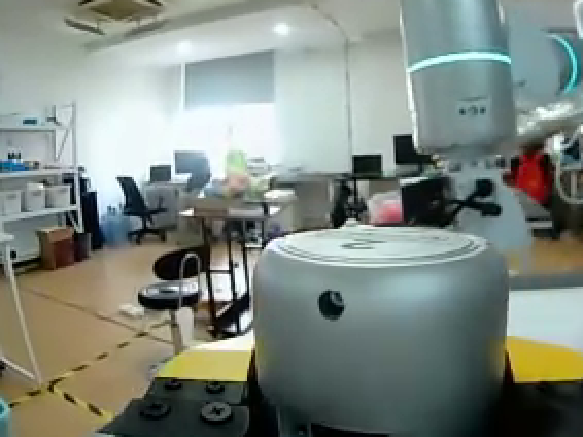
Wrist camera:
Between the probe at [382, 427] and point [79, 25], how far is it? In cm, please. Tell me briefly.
Measured point to point, point [79, 25] and the probe at [382, 427] are 521.4 centimeters apart.

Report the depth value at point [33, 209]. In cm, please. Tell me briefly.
Point [33, 209] appears at a camera distance of 410.9 centimeters.

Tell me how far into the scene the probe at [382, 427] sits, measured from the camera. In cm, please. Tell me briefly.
The probe at [382, 427] lies at roughly 7.1 centimeters from the camera.

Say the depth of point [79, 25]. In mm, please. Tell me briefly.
Along the camera's viewing axis, point [79, 25] is 4160 millimeters out.

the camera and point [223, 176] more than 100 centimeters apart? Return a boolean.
True

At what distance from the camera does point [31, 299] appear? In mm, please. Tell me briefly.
Point [31, 299] appears at a camera distance of 3050 millimeters.

